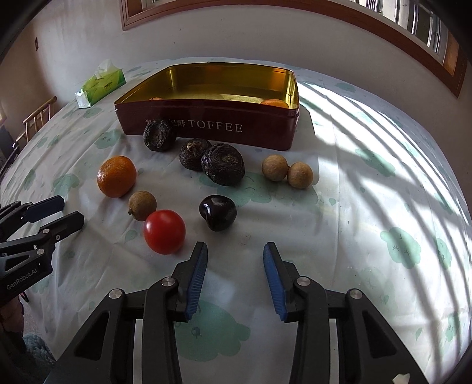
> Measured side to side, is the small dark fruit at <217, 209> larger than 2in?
No
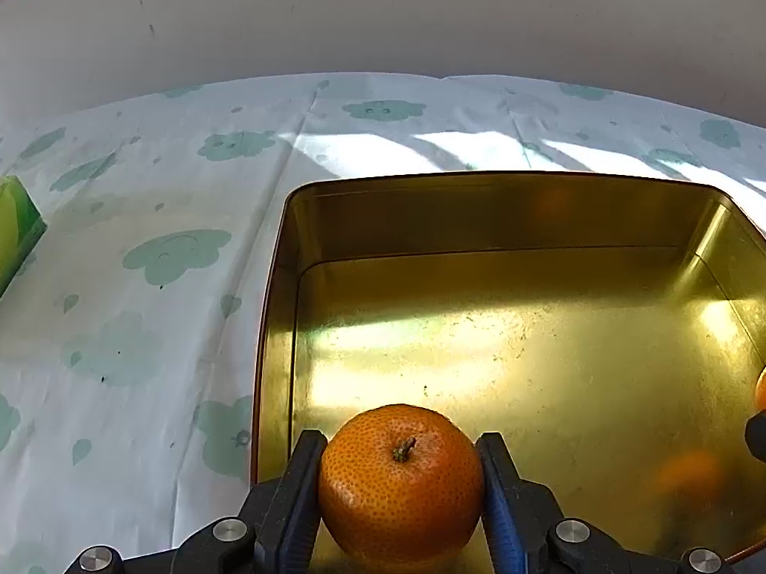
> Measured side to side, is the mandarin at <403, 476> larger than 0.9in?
Yes
